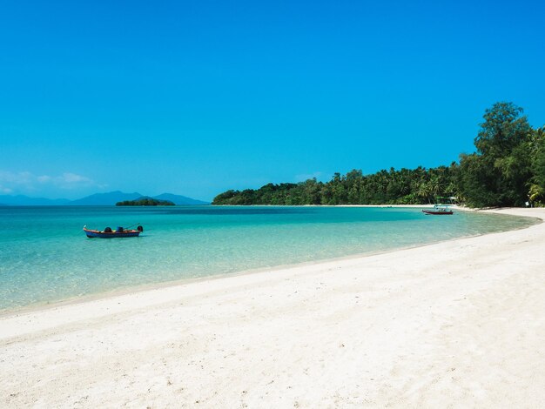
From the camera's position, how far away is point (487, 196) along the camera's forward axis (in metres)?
67.7

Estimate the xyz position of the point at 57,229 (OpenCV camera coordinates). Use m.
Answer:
(-27.13, 3.14, 46.81)

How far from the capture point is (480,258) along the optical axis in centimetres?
1397

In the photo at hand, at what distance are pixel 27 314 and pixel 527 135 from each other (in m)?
75.9

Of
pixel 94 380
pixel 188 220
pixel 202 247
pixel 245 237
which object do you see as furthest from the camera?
pixel 188 220

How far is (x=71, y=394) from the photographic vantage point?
4613 mm

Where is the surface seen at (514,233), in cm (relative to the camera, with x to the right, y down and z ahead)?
(1546, 187, 2370)

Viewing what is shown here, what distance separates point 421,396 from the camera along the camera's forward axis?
13.7ft

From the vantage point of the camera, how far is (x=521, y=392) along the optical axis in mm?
4098

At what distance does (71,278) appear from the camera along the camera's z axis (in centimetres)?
1526

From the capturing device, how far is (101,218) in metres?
79.4

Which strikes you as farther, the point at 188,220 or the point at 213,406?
the point at 188,220

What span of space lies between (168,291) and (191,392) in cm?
751

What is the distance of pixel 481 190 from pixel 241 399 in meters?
74.6

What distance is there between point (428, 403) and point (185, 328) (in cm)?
458

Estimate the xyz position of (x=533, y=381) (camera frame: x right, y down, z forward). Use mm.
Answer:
(3033, 2061, 4309)

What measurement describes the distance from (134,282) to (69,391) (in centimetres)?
996

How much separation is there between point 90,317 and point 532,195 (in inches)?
2669

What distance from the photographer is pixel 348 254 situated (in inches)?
789

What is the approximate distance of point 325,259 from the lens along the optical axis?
60.5ft

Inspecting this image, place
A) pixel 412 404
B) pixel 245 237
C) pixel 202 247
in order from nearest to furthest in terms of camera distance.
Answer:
pixel 412 404, pixel 202 247, pixel 245 237

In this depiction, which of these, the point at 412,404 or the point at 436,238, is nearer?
the point at 412,404

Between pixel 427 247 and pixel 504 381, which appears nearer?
pixel 504 381
